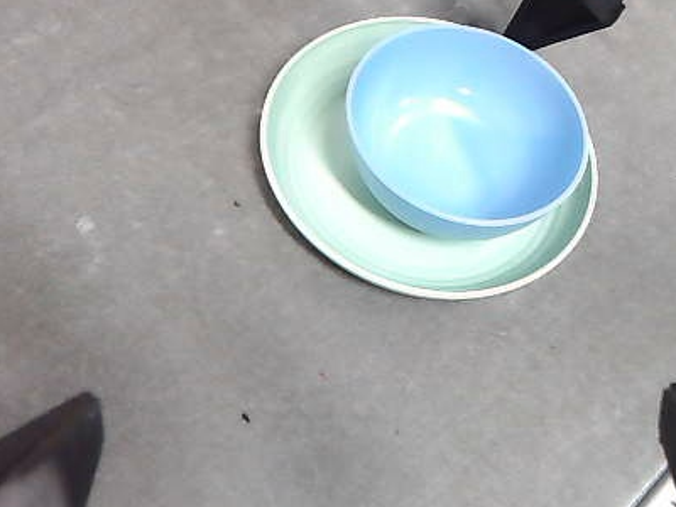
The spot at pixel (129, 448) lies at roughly 36.6cm from the camera.
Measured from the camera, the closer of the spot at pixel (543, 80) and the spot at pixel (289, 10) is the spot at pixel (543, 80).
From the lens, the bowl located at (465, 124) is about 46.8cm away.
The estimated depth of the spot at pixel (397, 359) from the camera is 40.2cm.
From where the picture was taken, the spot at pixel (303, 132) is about 45.1cm away.
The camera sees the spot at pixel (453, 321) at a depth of 41.6cm.
